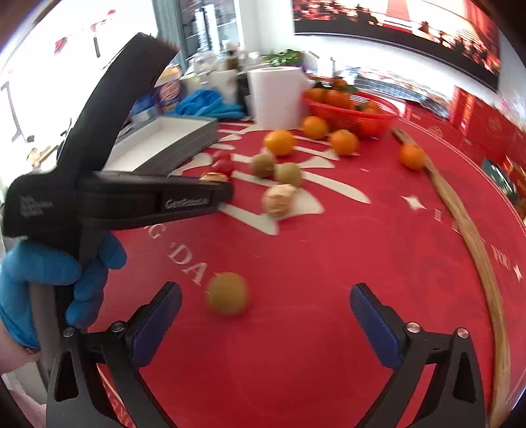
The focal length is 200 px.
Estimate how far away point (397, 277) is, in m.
0.125
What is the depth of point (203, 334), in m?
0.115
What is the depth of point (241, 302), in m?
0.115
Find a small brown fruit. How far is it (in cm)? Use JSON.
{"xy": [227, 293], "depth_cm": 11.1}
